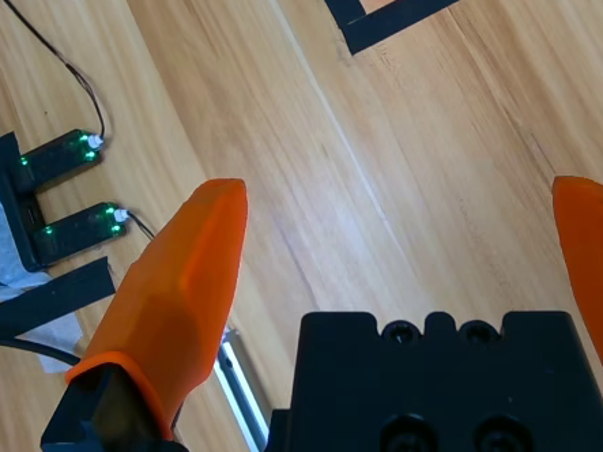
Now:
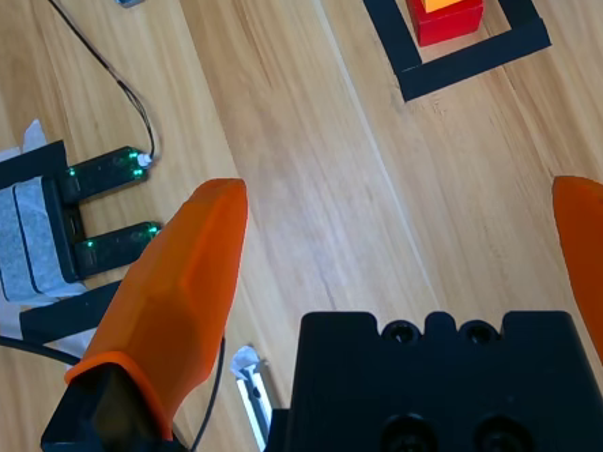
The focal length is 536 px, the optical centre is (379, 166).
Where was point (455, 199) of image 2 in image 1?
[411, 147]
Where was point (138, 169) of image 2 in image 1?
[89, 151]
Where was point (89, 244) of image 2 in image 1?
[48, 231]
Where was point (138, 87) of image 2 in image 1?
[84, 69]
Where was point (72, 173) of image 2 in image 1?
[25, 162]
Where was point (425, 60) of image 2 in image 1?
[368, 11]
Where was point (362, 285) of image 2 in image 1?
[326, 244]
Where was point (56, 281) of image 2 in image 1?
[17, 271]
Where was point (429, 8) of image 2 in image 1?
out of view
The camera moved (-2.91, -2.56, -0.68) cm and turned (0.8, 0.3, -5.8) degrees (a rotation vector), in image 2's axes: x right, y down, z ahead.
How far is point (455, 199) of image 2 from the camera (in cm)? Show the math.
In image 1: (411, 147)
Lens distortion: small
With the camera's turn undone = (411, 147) rotated by (-0.8, -0.3, 5.8) degrees = (410, 158)
Disparity in x = 410 - 455 = -45 px
Pixels from centre = 410 - 379 = 31 px
Depth = (focal length * move right - pixels from centre * move ahead) / disparity = (536 * (-2.91) - 31 * (-0.68)) / (-45) = (-1559.76 - (-21.08)) / (-45) = -1538.68 / (-45) = 34.2 cm
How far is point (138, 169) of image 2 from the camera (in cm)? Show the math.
In image 1: (89, 151)
Lens distortion: small
With the camera's turn undone = (89, 151) rotated by (-0.8, -0.3, 5.8) degrees = (88, 129)
Disparity in x = 88 - 138 = -50 px
Pixels from centre = 88 - 379 = -291 px
Depth = (focal length * move right - pixels from centre * move ahead) / disparity = (536 * (-2.91) - (-291) * (-0.68)) / (-50) = (-1559.76 - 197.88) / (-50) = -1757.64 / (-50) = 35.2 cm
